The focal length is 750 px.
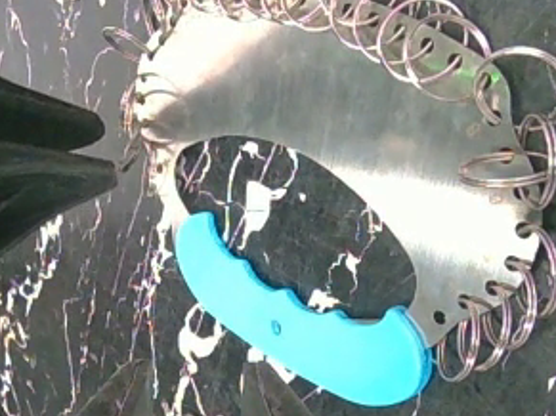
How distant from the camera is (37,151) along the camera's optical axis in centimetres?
25.9

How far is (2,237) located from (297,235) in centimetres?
11.2

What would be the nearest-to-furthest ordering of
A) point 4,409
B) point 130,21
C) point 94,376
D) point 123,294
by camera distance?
point 130,21 → point 123,294 → point 94,376 → point 4,409

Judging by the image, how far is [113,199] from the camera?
33.7cm

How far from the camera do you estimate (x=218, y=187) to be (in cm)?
28.2

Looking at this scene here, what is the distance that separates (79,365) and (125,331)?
0.06 metres

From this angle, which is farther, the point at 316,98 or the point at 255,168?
the point at 255,168

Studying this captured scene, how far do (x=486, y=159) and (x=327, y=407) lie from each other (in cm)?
10.4

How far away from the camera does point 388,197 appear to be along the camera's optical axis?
221 millimetres

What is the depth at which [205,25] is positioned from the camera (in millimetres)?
271

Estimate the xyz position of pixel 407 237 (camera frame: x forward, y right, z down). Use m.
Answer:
(0.218, 0.036, 0.009)

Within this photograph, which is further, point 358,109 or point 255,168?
point 255,168

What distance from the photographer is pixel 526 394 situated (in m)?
0.20

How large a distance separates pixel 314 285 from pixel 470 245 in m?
0.06

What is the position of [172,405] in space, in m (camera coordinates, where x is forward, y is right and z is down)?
(0.325, -0.047, 0.088)

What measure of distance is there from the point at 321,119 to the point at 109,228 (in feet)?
0.48

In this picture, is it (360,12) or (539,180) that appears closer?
(539,180)

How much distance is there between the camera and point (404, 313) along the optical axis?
8.80 inches

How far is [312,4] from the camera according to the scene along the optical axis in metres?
0.23

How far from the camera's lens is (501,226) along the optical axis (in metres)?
0.20

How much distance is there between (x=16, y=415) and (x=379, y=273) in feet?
1.08

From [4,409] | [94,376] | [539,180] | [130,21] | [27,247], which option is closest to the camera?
[539,180]

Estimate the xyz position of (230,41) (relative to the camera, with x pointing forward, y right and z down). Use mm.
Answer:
(261, -17, -56)
